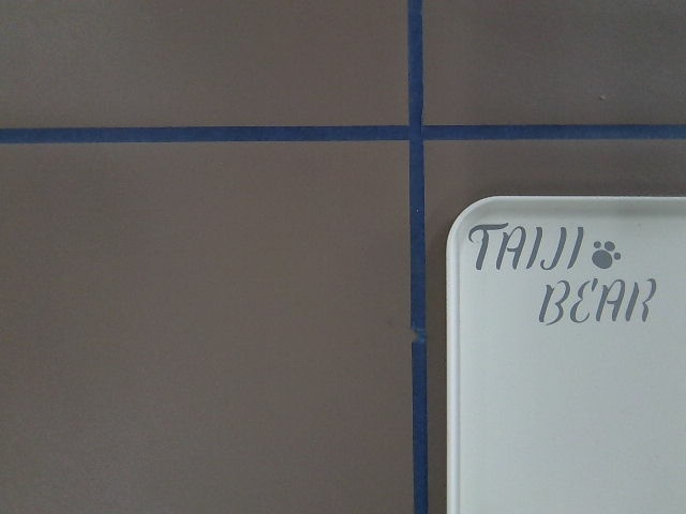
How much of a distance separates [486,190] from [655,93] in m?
0.135

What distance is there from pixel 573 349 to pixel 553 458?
3.00 inches

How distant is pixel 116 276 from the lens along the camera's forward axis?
33.3 cm

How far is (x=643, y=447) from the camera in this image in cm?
34.2

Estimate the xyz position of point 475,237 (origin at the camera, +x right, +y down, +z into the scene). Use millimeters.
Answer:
(89, -15, 336)

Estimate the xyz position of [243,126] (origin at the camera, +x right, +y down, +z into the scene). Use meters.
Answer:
(-0.067, -0.089, 0.333)

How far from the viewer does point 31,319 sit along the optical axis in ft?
1.089

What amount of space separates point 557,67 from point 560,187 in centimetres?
8.1

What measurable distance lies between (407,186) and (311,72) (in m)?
0.100

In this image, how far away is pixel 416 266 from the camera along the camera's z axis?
1.109 feet

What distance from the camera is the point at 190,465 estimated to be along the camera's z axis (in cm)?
33.6

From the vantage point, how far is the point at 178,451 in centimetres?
33.6

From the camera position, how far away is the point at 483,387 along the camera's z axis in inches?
13.33

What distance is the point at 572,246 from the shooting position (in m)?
0.339

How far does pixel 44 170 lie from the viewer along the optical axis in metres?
0.330

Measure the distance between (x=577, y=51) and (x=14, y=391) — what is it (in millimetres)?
443

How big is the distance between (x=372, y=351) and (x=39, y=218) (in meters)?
0.240

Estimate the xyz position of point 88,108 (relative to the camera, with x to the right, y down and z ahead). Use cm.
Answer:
(-16.9, -10.0, 33.0)
